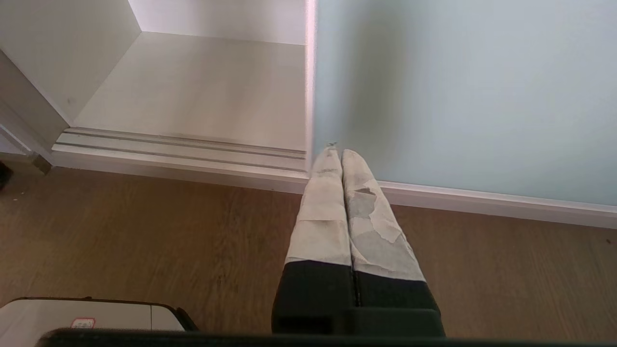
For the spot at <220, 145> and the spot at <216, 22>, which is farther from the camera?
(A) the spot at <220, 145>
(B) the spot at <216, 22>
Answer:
(B) the spot at <216, 22>
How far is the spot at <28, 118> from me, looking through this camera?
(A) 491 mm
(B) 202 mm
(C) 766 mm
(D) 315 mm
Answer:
(C) 766 mm
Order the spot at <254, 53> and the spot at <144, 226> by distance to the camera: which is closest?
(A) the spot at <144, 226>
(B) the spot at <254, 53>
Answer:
(A) the spot at <144, 226>
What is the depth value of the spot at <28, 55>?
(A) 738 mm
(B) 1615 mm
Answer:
(A) 738 mm
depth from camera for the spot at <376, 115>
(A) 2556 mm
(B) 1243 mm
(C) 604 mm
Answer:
(C) 604 mm
